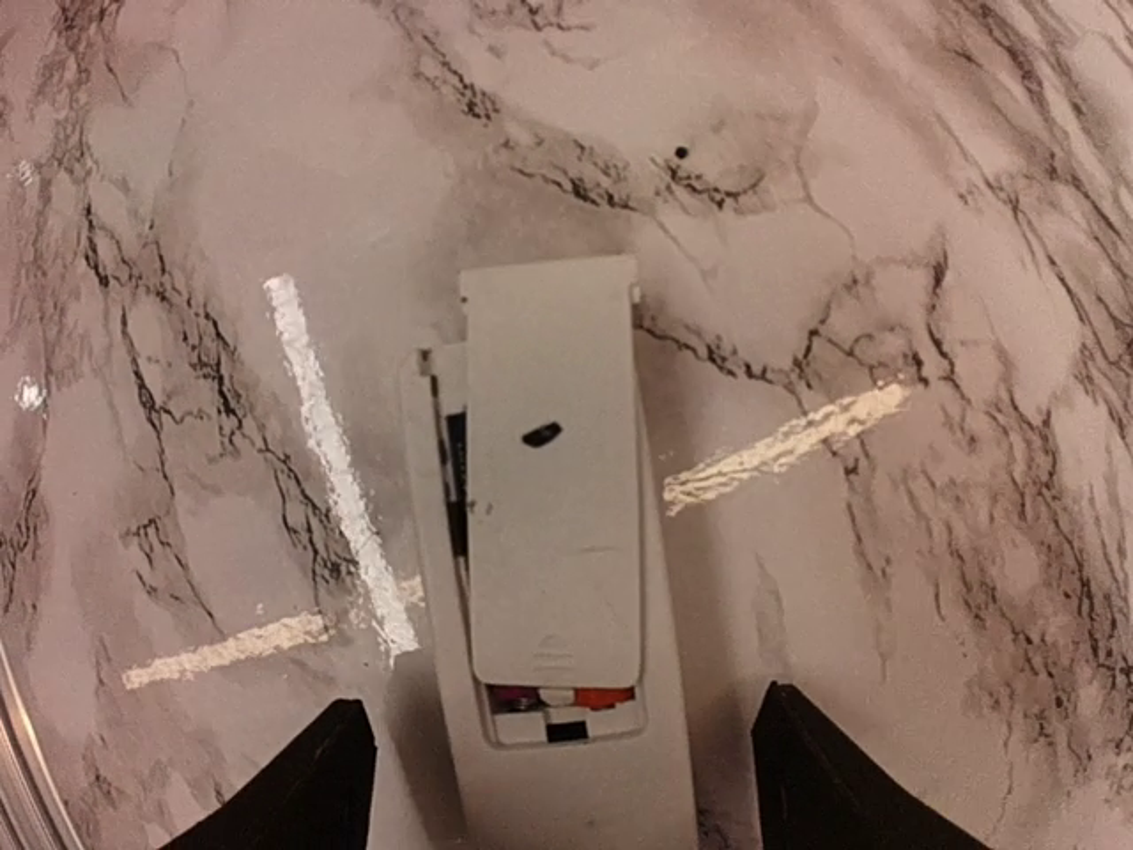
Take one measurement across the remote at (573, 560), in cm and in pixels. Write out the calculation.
Real size ~ 3.4 cm
Endpoints: (423, 577), (662, 550)
Size in pixels = sqrt((662 - 423)**2 + (577 - 550)**2) = 241 px
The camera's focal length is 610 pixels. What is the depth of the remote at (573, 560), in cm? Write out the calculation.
Depth = focal length * real size / size in pixels = 610 * 3.4 / 241 = 8.6 cm
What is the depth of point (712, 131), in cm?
11.0
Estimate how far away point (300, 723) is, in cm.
10.4
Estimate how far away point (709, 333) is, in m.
0.105
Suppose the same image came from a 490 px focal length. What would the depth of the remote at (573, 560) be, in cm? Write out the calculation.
Depth = focal length * real size / size in pixels = 490 * 3.4 / 241 = 6.9 cm
